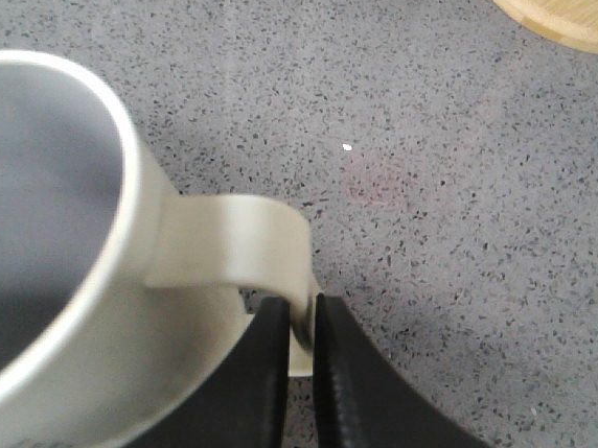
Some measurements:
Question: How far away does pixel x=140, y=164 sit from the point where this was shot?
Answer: 125 millimeters

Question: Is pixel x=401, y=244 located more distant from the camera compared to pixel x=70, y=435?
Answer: Yes

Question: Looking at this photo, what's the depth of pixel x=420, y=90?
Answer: 263 millimeters

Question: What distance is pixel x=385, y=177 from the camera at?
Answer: 234 millimeters

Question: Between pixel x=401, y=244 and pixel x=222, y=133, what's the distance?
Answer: 96 millimeters

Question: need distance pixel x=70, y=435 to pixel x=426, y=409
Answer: 84 millimeters

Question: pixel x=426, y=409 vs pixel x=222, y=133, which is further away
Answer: Pixel x=222, y=133

